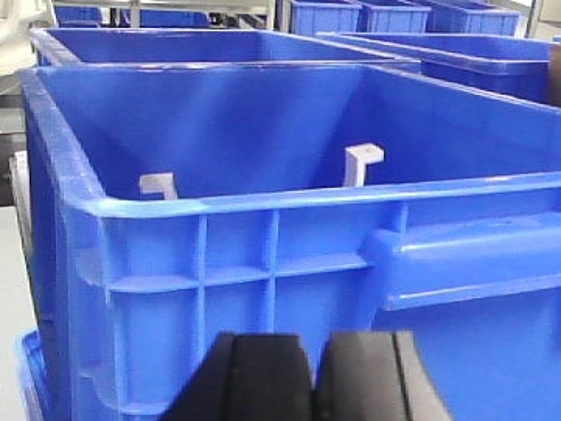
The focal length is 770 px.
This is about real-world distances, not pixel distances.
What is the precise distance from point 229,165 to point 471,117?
0.234 meters

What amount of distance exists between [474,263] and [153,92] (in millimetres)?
424

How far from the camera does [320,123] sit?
2.385 ft

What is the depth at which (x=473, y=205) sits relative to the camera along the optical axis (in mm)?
305

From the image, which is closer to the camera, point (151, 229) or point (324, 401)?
point (324, 401)

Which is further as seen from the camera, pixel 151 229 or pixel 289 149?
pixel 289 149

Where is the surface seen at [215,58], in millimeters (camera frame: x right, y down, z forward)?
(-94, -221, 1099)

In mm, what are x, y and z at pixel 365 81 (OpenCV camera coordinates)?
(81, -123, 719)

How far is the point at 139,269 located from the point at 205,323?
33mm

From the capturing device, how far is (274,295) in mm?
285

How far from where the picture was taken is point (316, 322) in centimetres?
30.0

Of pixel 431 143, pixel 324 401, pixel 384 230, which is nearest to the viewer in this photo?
pixel 324 401

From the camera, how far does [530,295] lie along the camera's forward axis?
339mm

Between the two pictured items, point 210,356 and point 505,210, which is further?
point 505,210

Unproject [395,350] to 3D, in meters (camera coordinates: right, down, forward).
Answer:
(0.015, 0.019, 0.104)

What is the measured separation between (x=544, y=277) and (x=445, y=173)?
0.992 ft

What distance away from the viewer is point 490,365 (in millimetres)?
346

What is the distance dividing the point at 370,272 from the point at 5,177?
0.772 m

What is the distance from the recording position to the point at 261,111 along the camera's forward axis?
70.0cm

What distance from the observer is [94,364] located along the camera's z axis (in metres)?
0.288

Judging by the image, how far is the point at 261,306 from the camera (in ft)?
0.941

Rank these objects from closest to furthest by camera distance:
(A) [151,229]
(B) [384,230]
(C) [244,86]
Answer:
(A) [151,229]
(B) [384,230]
(C) [244,86]

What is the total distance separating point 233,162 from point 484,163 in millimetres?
241
